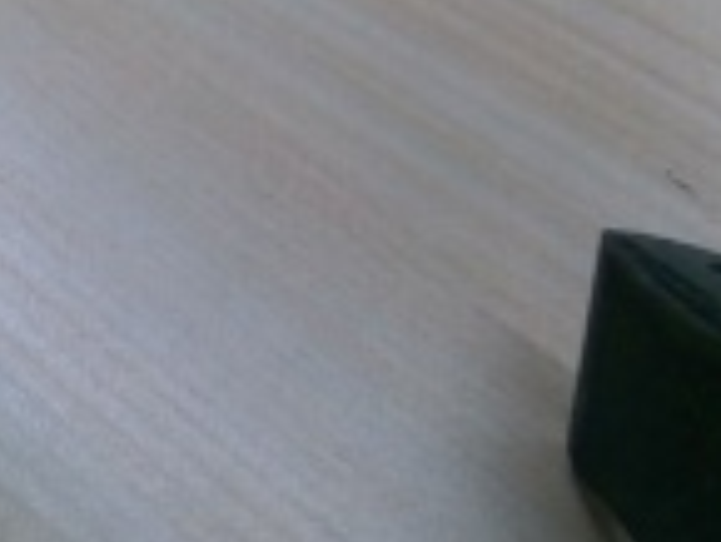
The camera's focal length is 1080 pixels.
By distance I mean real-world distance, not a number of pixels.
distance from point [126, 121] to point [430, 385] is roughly 4.3 centimetres
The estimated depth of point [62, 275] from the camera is 10.9 centimetres.
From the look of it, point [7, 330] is 10.5 centimetres from the camera.
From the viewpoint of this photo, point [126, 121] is 11.9 centimetres away.
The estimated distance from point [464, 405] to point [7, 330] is 4.6 centimetres.
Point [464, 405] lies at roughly 11.2 centimetres from the camera.
